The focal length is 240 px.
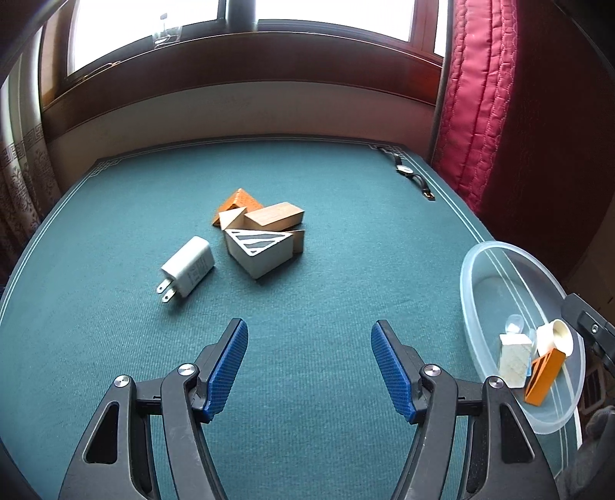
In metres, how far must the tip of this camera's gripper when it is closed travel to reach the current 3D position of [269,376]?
0.05

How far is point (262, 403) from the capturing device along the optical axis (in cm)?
12.8

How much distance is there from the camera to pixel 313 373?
0.15 m

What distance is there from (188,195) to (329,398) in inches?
10.99

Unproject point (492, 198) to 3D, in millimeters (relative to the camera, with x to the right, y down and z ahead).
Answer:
(314, -105, 301)

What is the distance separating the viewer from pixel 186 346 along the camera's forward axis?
14.7 cm

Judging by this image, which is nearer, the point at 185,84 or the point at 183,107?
the point at 185,84

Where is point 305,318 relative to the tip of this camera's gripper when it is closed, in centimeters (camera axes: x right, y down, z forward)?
(-0.1, 0.9, 4.4)

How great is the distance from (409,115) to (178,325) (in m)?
0.58

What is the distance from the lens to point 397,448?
0.359 feet

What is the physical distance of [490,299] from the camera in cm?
19.7

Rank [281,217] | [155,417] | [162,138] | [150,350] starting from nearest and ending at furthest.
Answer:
1. [155,417]
2. [150,350]
3. [281,217]
4. [162,138]

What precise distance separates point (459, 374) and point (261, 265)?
7.31 inches

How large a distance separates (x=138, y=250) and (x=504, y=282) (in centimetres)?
42.0

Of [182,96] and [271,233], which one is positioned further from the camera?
[182,96]

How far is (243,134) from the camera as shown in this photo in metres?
0.43

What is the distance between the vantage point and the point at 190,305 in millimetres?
171

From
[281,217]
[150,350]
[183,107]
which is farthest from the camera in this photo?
[183,107]

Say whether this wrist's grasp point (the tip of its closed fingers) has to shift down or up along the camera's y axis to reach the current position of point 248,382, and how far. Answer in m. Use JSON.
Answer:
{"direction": "down", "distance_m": 0.045}

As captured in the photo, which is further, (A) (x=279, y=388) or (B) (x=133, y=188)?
(B) (x=133, y=188)

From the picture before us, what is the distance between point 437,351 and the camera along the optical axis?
0.522 ft

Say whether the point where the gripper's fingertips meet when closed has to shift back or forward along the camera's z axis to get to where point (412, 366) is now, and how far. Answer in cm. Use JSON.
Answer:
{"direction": "back", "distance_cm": 5.8}

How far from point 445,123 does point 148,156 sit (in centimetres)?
59.4

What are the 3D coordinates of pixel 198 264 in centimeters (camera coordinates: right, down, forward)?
(-8.6, 0.3, 17.3)

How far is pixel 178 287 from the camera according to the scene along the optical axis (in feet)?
0.53

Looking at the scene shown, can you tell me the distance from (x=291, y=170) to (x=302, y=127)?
0.614ft

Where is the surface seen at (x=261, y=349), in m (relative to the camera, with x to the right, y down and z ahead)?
(-0.032, 0.062, 0.155)
